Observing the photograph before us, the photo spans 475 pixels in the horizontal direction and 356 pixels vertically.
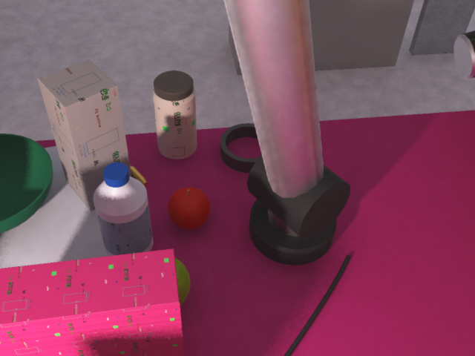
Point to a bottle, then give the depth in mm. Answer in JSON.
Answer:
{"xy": [122, 212], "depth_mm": 667}

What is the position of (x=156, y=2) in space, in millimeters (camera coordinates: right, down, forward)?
(-405, -882, 2747)

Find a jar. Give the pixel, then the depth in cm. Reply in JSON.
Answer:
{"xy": [175, 114], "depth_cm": 80.7}

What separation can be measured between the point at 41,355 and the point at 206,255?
274mm

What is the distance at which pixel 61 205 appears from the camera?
2.648 feet

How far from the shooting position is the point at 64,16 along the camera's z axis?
2.627 m

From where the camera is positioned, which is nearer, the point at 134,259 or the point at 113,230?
the point at 134,259

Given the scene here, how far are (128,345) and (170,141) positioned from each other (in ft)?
1.224

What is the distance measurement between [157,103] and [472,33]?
1.692 ft

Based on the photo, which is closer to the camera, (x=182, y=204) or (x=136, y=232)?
(x=136, y=232)

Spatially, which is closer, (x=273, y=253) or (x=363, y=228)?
(x=273, y=253)

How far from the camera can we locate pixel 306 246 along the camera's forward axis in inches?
28.63

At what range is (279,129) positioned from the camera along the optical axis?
1.839 feet

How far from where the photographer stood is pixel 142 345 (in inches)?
21.86

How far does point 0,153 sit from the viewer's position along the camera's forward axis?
0.834 m

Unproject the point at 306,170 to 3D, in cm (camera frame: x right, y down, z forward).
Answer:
(8.0, -0.9, 62.9)

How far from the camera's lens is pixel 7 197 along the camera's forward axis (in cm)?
80.8

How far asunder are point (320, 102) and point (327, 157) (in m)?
1.380

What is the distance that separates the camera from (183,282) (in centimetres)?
66.2
